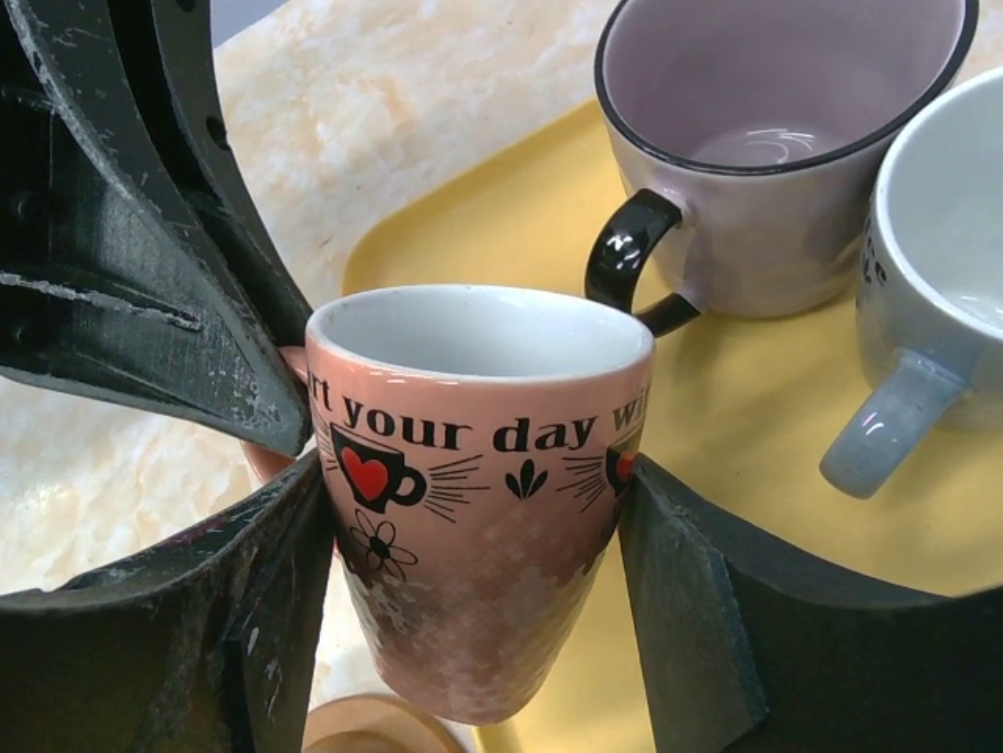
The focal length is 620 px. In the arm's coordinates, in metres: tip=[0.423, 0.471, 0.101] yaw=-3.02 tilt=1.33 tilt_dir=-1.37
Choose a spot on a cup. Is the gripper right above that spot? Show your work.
Cup: pixel (754, 116)
Where the gripper would land: (486, 465)
Error right in the picture ~ 0.086 m
Error up in the picture ~ 0.132 m
Picture right, in the arm's axes = (cos(yaw), sin(yaw)) = (cos(-3.02), sin(-3.02)) = (-0.993, -0.121)
Picture up, in the arm's axes = (-sin(yaw), cos(yaw)) = (0.121, -0.993)
Move = error right * picture right + error up * picture up = 0.086 * (-0.993, -0.121) + 0.132 * (0.121, -0.993) = (-0.069, -0.141) m
New position = tip + move = (0.423, 0.471) + (-0.069, -0.141) = (0.354, 0.330) m
Distance to move = sqrt((-0.069)**2 + (-0.141)**2) = 0.157 m
Lined up (within 0.02 m)? 0.157 >= 0.02, so no
